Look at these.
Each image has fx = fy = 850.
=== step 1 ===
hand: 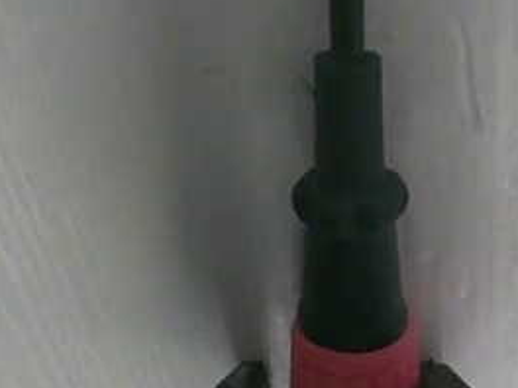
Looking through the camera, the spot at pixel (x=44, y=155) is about 13.0 cm away.
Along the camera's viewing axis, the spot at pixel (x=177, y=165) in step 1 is 12.9 cm out.
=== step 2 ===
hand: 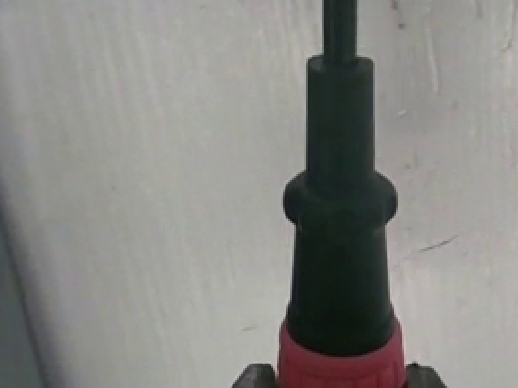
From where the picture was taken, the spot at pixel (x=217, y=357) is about 27.1 cm away.
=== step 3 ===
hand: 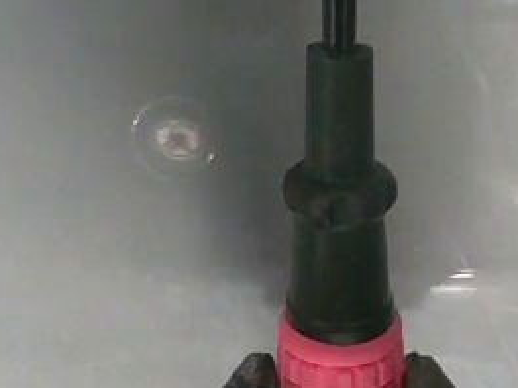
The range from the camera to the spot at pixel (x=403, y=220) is 15.6 cm.
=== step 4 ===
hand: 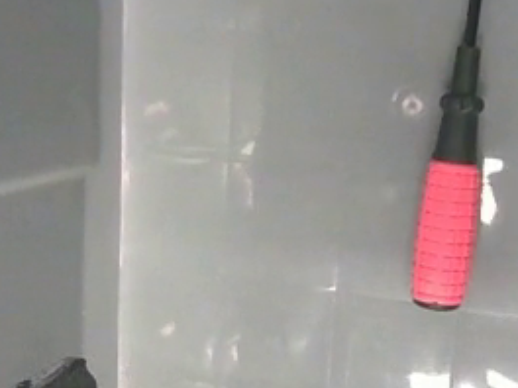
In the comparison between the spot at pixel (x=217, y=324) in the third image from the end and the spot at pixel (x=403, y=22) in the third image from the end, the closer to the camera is the spot at pixel (x=403, y=22) in the third image from the end.
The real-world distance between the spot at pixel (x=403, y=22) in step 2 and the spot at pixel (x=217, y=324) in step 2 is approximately 10.8 cm.
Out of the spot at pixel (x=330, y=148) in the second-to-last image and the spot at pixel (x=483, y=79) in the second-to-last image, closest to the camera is the spot at pixel (x=330, y=148) in the second-to-last image.
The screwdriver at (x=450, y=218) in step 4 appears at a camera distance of 30.7 cm.
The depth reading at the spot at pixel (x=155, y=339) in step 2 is 27.3 cm.
